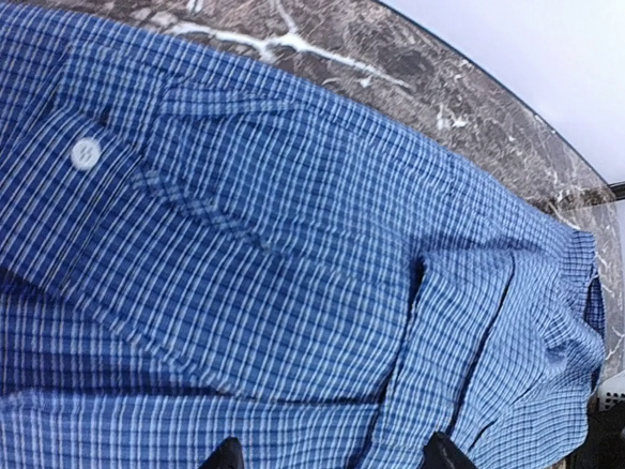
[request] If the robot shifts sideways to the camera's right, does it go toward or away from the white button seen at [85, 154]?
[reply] away from
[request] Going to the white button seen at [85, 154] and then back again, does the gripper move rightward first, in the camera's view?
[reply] no
